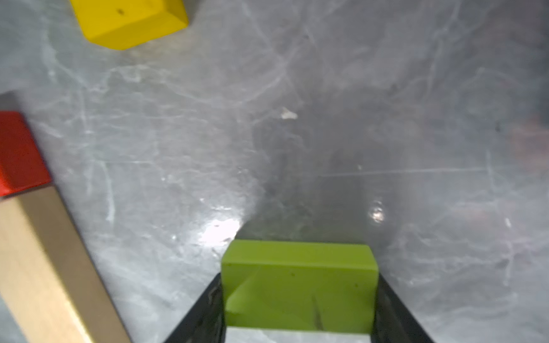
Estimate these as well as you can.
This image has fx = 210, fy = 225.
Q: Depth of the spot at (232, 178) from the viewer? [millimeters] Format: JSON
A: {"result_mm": 91}
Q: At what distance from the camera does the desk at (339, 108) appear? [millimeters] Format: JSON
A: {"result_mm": 79}
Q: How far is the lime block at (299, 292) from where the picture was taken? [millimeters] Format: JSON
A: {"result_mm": 82}
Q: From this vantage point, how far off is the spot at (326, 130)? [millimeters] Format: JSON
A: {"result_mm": 82}
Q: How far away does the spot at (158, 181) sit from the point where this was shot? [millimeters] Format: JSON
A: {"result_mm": 96}
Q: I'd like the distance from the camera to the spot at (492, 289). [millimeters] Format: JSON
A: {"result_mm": 90}
